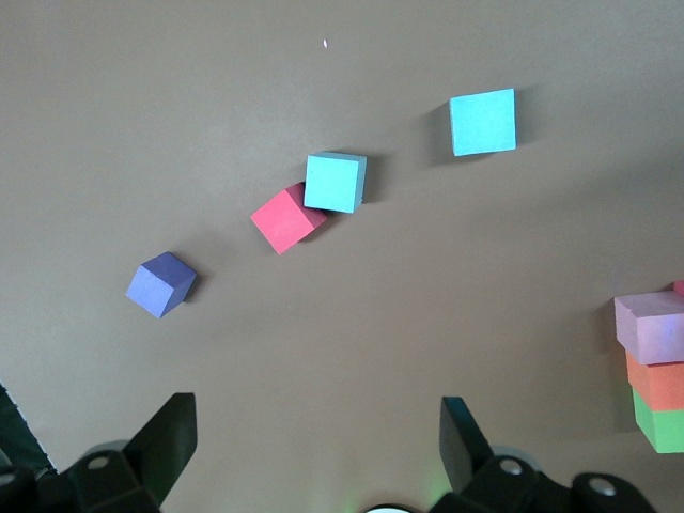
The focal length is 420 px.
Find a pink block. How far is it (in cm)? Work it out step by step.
Position in the image: (283, 219)
Opposite edges: (273, 196), (304, 236)
Size in pixels = sqrt((304 - 273)^2 + (236 - 196)^2) = 51 px
Physical size ≈ 5.9 cm
Depth = focal length * physical size / size in pixels = 420 * 5.9 / 51 = 48.6 cm
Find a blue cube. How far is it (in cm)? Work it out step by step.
Position in the image: (160, 285)
Opposite edges: (143, 308), (178, 259)
Size in pixels = sqrt((178 - 143)^2 + (308 - 259)^2) = 60 px
Physical size ≈ 8.4 cm
Depth = focal length * physical size / size in pixels = 420 * 8.4 / 60 = 58.8 cm
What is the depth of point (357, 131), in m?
0.506
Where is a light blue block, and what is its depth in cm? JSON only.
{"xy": [336, 175], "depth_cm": 46.6}
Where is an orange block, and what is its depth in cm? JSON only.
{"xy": [658, 384], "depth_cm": 46.5}
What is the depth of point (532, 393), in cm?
56.6
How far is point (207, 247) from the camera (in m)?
0.601
